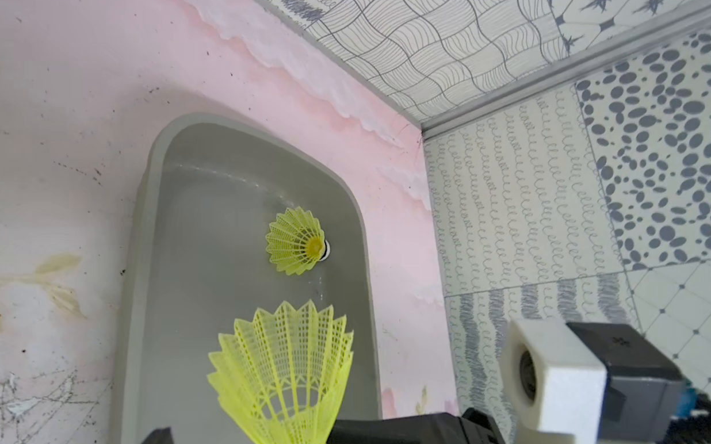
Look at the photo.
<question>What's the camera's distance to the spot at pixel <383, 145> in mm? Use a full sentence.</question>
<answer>The z-distance from the camera to the spot at pixel <383, 145> is 667 millimeters.</answer>
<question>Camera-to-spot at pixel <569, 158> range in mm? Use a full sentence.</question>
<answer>The estimated depth of the spot at pixel <569, 158> from the camera is 738 millimeters.</answer>
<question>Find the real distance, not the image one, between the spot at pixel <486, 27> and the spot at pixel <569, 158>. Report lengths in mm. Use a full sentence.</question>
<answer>As the crow flies, the spot at pixel <486, 27> to the spot at pixel <569, 158> is 262 millimeters.</answer>
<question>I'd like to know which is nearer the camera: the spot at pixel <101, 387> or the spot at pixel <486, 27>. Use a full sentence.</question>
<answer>Of the spot at pixel <101, 387> and the spot at pixel <486, 27>, the shallower in depth is the spot at pixel <101, 387>.</answer>
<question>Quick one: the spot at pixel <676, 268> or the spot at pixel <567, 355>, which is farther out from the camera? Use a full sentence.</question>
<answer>Between the spot at pixel <567, 355> and the spot at pixel <676, 268>, the object deeper in the scene is the spot at pixel <676, 268>.</answer>
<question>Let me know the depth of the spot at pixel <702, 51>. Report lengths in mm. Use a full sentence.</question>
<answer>The spot at pixel <702, 51> appears at a camera distance of 665 millimeters.</answer>
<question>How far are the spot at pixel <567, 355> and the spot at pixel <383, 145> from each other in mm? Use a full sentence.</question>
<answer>The spot at pixel <567, 355> and the spot at pixel <383, 145> sit about 546 millimeters from each other.</answer>
